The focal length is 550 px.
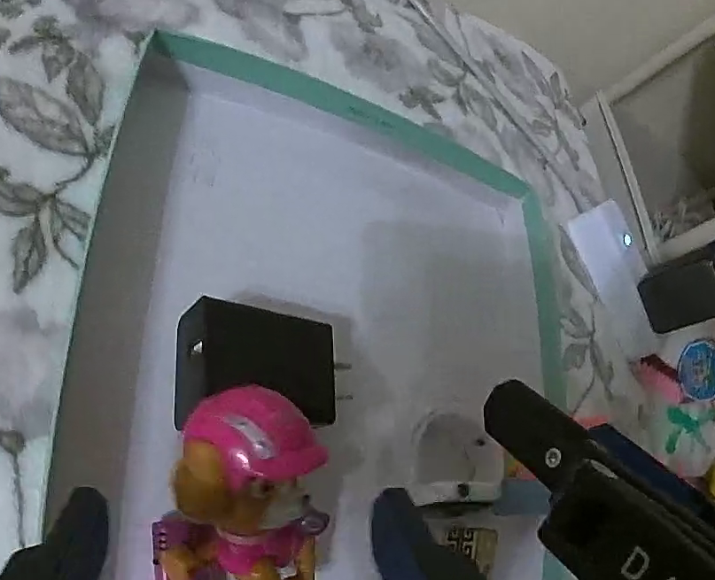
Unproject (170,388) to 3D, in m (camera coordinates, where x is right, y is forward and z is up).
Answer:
(-0.066, 0.183, -0.035)

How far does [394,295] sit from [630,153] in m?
0.57

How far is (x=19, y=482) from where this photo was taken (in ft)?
0.47

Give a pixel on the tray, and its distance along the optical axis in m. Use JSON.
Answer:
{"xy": [416, 248], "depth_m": 0.277}

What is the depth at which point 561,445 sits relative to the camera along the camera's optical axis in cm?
13.5

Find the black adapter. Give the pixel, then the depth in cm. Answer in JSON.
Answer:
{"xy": [252, 354], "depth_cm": 17.3}

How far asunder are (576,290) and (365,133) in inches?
7.47

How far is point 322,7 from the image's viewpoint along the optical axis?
32.3cm

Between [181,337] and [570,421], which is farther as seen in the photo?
[181,337]

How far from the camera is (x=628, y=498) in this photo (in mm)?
90

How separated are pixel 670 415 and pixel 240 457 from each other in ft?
1.47

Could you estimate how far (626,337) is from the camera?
0.38 meters

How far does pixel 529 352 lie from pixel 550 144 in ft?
0.70

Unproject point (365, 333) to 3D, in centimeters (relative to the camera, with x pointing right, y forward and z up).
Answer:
(0.4, 24.0, -1.9)

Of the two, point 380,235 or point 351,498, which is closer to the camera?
point 351,498

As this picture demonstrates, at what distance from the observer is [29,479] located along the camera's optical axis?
0.15 meters

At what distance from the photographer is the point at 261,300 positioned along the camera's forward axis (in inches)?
8.53

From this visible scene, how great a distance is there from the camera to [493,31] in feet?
1.49

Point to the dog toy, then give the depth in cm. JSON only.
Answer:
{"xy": [252, 487], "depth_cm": 12.9}
